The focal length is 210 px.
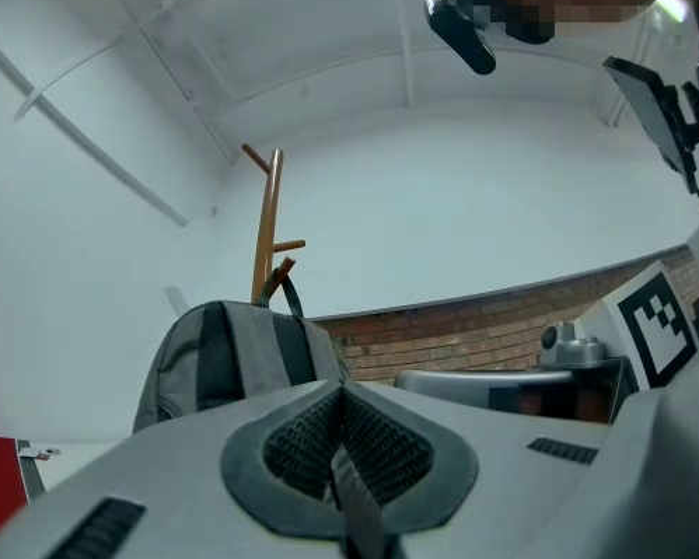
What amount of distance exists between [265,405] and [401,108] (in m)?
2.045

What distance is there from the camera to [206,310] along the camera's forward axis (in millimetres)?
178

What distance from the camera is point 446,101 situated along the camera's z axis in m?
1.376

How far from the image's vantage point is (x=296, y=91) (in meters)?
1.317

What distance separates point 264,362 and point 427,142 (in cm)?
157.9

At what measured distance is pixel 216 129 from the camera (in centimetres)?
144.2

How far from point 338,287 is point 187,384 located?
89.4cm

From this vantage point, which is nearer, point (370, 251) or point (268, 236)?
point (268, 236)

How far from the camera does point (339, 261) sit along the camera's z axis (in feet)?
3.525

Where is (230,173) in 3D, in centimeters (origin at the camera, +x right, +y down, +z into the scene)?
(-107.6, -97.7, 165.1)

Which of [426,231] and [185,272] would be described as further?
[185,272]

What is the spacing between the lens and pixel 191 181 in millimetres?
1276

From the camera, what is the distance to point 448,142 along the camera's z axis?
1.206m

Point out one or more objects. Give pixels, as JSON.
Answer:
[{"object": "dark webbing strap", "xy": [362, 512]}]

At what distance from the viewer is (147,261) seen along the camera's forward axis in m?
0.958

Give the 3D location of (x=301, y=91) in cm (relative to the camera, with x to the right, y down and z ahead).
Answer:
(-36.0, -148.5, 132.4)

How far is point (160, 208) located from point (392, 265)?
4.891 feet

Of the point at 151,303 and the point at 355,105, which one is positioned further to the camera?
the point at 355,105
